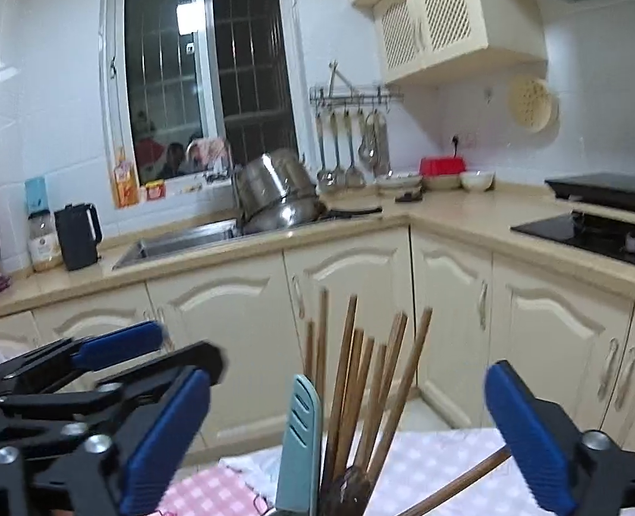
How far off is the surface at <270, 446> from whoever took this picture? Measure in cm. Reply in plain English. The surface at <270, 446> is at a depth of 124.8 cm.
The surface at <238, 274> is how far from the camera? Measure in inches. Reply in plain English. From the viewpoint of this photo, the surface at <238, 274> is 42.6 in away.
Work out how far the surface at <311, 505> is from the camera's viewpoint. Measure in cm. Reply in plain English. The z-distance from the camera to the surface at <311, 505> is 18.9 cm.
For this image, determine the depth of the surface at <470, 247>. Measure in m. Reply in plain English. Measured from the camera, the surface at <470, 247> is 0.917 m away.
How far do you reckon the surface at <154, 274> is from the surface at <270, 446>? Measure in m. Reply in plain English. Straight-line distance, the surface at <154, 274> to the surface at <270, 446>: 0.760 m.
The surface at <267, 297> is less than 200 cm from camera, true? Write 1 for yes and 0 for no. 1
